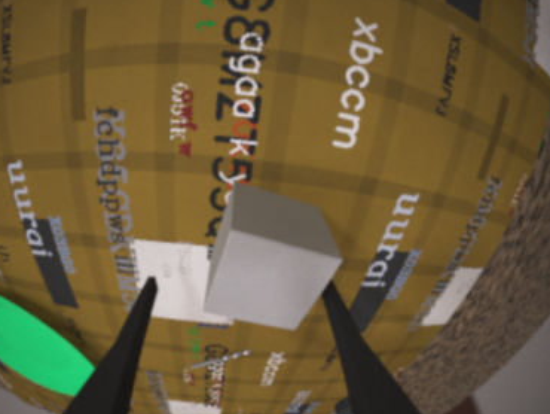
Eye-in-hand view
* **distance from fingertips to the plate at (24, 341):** 32.0 cm
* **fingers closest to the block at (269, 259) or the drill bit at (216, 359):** the block
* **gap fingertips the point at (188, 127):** 8.6 cm
